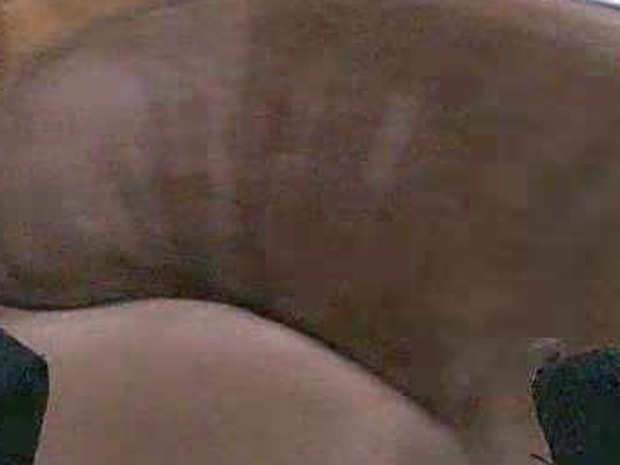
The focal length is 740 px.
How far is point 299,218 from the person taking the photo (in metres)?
0.782

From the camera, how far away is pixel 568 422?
98mm

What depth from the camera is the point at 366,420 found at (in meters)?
0.701

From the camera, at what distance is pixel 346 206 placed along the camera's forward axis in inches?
29.58

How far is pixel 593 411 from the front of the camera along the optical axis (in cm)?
9.2

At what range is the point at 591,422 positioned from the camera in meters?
0.092

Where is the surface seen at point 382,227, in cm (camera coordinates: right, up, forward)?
(6.8, 0.3, 72.7)

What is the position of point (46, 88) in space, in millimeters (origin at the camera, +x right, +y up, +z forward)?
(-287, 156, 796)

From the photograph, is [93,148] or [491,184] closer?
[491,184]

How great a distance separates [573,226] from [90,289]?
52.7cm

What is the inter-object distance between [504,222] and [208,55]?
373 millimetres

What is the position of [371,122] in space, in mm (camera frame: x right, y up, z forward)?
(58, 105, 742)

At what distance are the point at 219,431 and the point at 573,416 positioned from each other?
1.924 feet

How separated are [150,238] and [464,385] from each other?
0.387 meters

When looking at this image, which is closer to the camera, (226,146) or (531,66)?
(531,66)

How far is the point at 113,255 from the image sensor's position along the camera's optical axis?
0.838m

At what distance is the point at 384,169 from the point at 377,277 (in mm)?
104

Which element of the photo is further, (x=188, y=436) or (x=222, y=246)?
(x=222, y=246)

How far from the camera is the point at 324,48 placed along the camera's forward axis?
0.780m

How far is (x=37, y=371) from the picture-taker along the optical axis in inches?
3.67

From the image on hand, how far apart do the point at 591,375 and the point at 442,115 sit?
623mm
